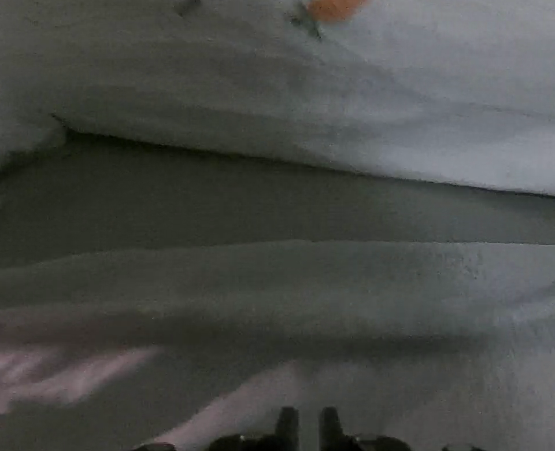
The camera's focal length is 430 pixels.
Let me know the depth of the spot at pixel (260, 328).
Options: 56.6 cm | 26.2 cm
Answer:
26.2 cm
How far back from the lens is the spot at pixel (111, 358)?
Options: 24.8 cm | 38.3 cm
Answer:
24.8 cm
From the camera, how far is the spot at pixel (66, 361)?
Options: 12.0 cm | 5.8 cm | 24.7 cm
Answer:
24.7 cm
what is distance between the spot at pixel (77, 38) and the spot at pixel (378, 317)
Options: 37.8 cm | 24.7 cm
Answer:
37.8 cm
